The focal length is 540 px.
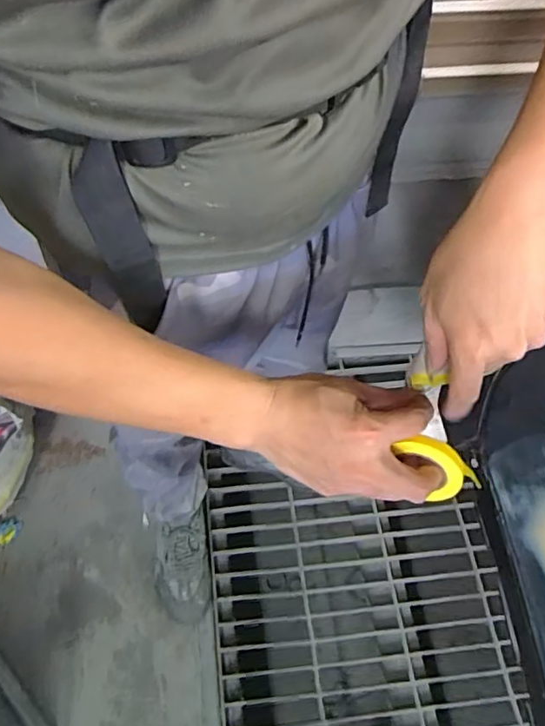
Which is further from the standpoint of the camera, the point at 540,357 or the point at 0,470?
the point at 0,470

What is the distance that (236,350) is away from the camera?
20.49 inches

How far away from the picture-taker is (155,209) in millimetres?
339

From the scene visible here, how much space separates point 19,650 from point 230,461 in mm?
509

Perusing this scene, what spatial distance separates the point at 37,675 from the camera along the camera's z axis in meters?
0.931

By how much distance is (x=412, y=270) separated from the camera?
94.6 centimetres

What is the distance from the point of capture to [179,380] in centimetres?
35.1

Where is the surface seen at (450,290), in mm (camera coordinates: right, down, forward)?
(115, -48, 356)

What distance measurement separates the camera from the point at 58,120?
28.2 centimetres

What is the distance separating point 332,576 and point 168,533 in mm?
518

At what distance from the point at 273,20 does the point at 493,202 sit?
180mm

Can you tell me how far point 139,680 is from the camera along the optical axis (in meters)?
0.941

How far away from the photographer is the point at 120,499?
1.107 metres

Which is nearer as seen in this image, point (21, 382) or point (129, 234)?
point (21, 382)

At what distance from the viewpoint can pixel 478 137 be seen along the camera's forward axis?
0.739 meters

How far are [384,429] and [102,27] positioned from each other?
0.930 ft

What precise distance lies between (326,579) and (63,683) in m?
0.636

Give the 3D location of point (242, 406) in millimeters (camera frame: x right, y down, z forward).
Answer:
(-21, 30, 377)

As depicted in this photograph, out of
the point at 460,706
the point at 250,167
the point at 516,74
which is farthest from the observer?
the point at 460,706

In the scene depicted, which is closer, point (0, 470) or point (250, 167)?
point (250, 167)

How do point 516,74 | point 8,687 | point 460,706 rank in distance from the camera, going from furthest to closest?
point 460,706
point 8,687
point 516,74

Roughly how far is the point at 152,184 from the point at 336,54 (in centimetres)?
12.6

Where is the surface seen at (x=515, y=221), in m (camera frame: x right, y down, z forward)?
(0.146, -0.087, 0.332)
